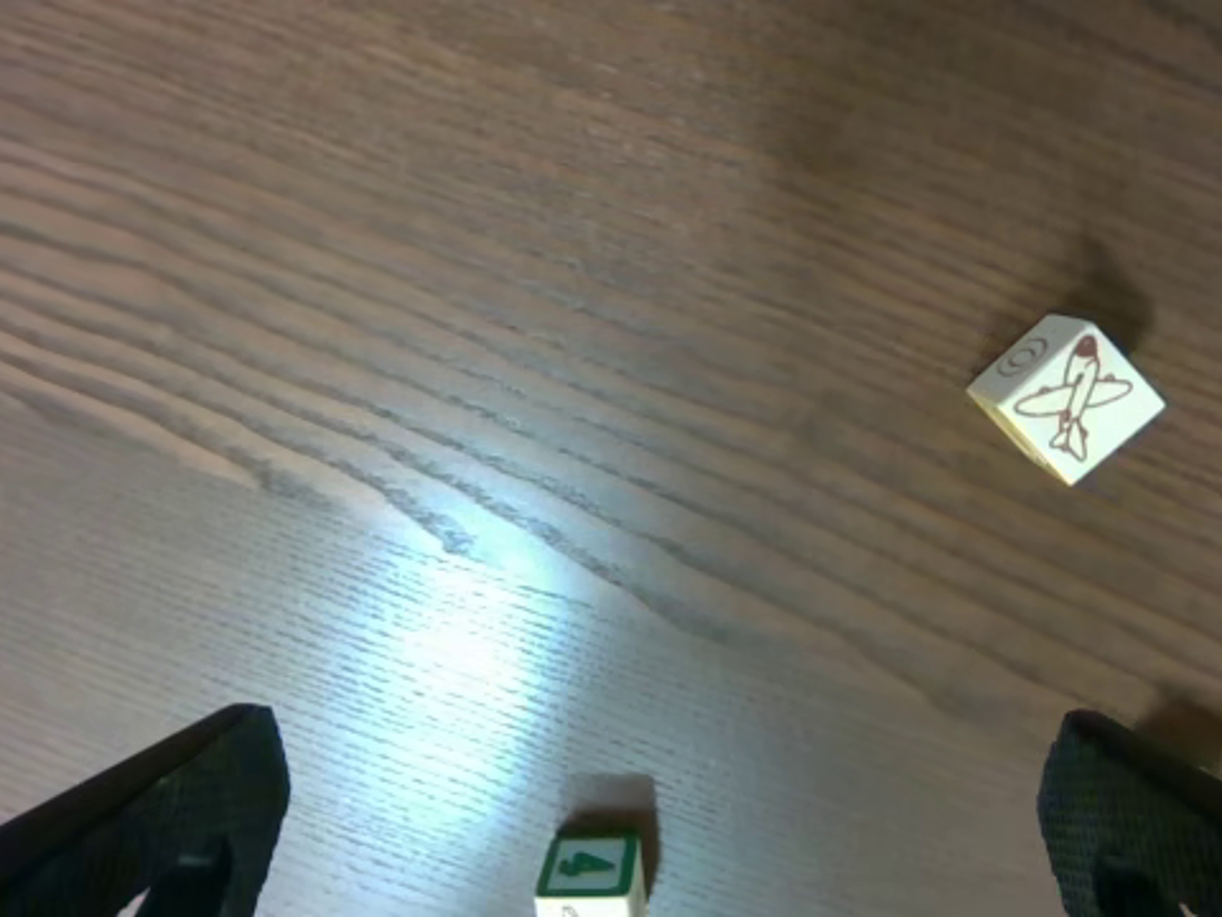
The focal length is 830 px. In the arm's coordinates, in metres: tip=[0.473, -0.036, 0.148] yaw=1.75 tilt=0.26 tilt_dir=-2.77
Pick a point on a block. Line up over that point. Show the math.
Block: at (1065, 393)
Going straight down, the gripper lands at: (678, 466)
Gap right in the image ~ 0.098 m
Gap up in the image ~ 0.028 m
Image right, in the arm's axes = (cos(yaw), sin(yaw)) = (cos(1.75), sin(1.75)) = (-0.178, 0.984)
Image up, in the arm's axes = (-sin(yaw), cos(yaw)) = (-0.984, -0.178)
Move = gap right * image right + gap up * image up = 0.098 * (-0.178, 0.984) + 0.028 * (-0.984, -0.178) = (-0.045, 0.091) m
Target = tip + move = (0.473, -0.036) + (-0.045, 0.091) = (0.428, 0.055) m
Distance to move = sqrt((-0.045)**2 + 0.091**2) = 0.102 m
Lined up to begin with (within 0.02 m)? 0.102 >= 0.02, so no
